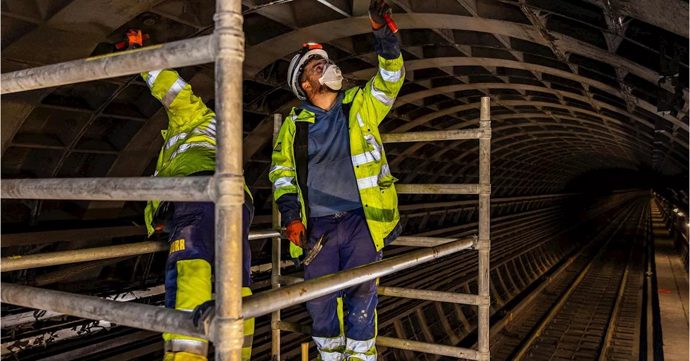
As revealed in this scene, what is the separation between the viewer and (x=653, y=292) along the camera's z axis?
16.3m

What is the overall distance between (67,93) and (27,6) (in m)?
1.49

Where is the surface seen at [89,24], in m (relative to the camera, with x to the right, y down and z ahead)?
(-2.33, -1.43, 5.35)

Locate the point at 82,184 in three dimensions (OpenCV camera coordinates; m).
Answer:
(-0.87, 0.01, 1.93)

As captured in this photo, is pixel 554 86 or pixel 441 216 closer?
pixel 554 86

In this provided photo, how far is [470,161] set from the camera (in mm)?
18531

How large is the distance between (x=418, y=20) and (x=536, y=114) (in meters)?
7.44

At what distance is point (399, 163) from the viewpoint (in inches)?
571

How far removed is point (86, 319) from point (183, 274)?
486 cm

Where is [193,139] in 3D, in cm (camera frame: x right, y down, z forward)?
(-83, -22, 319)

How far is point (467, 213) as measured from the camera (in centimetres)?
2036

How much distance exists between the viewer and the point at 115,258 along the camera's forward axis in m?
6.98

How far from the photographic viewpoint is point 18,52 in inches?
204

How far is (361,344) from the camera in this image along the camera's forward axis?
3.42 m

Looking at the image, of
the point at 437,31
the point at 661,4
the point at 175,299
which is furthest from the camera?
the point at 437,31

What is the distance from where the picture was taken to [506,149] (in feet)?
62.8

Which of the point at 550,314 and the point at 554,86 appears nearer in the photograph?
the point at 554,86

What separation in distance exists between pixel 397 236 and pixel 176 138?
1.45 m

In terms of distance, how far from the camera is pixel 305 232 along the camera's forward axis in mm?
3525

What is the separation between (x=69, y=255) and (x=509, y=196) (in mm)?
22716

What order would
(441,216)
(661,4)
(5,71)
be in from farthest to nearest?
(441,216), (5,71), (661,4)

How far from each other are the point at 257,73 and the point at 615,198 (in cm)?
6255

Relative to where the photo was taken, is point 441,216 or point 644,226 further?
point 644,226
